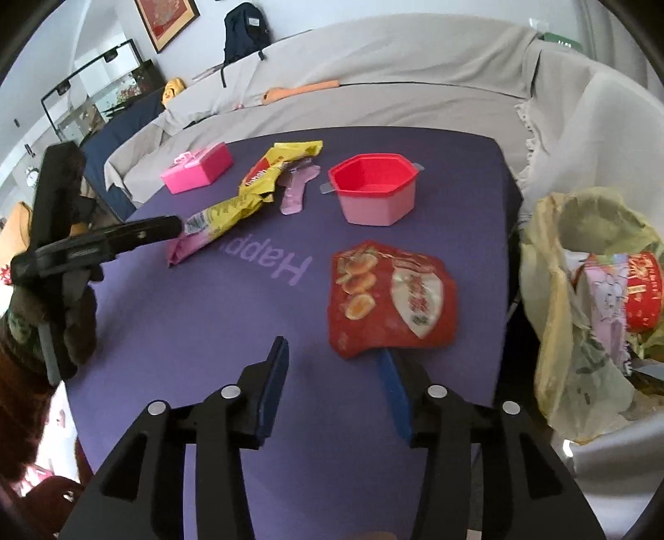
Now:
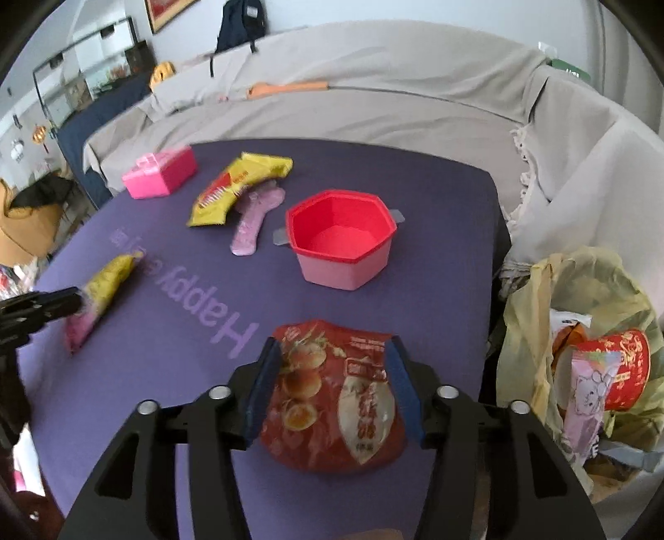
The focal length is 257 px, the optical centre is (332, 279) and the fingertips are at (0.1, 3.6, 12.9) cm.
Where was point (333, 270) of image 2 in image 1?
[372, 206]
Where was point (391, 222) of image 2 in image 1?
[414, 169]
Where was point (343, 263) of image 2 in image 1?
[380, 199]
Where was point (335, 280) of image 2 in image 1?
[374, 218]
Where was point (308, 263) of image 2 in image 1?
[350, 206]
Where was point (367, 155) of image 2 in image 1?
[387, 134]
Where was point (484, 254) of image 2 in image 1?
[495, 195]
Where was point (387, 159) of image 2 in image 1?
[406, 135]
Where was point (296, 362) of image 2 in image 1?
[353, 270]
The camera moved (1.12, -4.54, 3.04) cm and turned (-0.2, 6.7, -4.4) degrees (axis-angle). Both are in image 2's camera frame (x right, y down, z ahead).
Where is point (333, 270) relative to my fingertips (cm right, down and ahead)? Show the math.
Match in image 1: (372, 206)
Lens distortion: small
With the camera's turn undone = (372, 206) rotated by (0.2, -6.7, 4.4) degrees = (347, 208)
Parallax in y = 208 − 270 = -62 px
Pixels from centre = 208 − 279 = -71 px
Depth = (focal length × move down − pixels from centre × move ahead) ÷ parallax = (257 × (-4.54) − (-71) × 3.04) ÷ (-62) = (-1166.78 − (-215.84)) ÷ (-62) = -950.94 ÷ (-62) = 15.3 cm
Right of the camera = (x − centre x) × depth ÷ focal length = (333 − 332) × 15.3 ÷ 257 = 0.1 cm
Down from the camera = (y − centre y) × depth ÷ focal length = (270 − 279) × 15.3 ÷ 257 = -0.5 cm
Offset = (right, down, depth) − fingertips = (0.1, -0.5, 15.3) − (0.1, 3.6, 12.9) = (0.0, -4.1, 2.4) cm
Between the fingers? no
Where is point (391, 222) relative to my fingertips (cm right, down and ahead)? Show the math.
Match in image 1: (414, 169)
Lens distortion: too large to triangulate
Estimated depth ≈ 15.2 cm
Right of the camera ≈ 3.6 cm
Down from the camera ≈ -3.5 cm
Offset = (right, down, depth) − fingertips = (3.6, -3.5, 15.2) − (0.1, 3.6, 12.9) = (3.5, -7.1, 2.3) cm
Between the fingers? no
